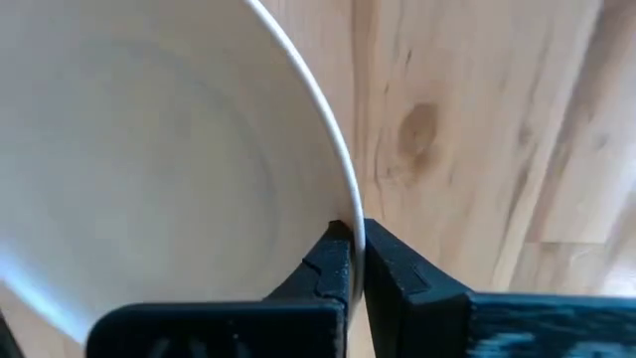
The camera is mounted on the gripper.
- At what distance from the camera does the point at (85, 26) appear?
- 12.9 centimetres
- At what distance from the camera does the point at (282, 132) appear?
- 12.6 centimetres
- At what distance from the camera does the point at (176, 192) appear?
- 16.0 centimetres
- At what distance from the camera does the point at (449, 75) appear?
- 13.8 centimetres
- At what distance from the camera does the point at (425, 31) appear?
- 13.1 centimetres
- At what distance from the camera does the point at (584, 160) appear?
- 15.3 centimetres
